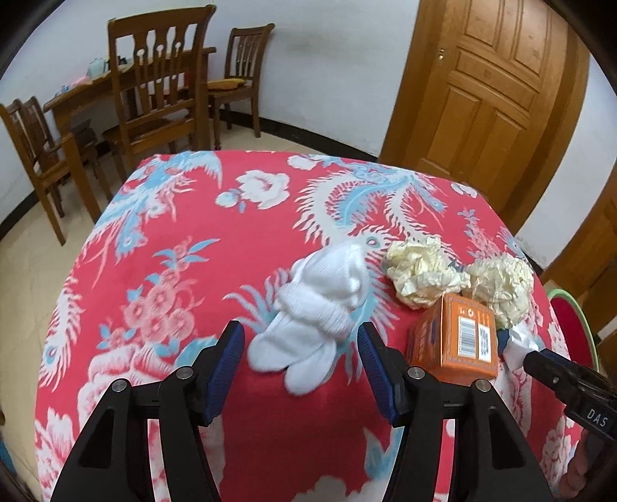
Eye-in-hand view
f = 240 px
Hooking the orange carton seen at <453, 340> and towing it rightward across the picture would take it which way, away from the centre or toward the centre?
away from the centre
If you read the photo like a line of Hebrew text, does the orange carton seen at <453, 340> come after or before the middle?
before
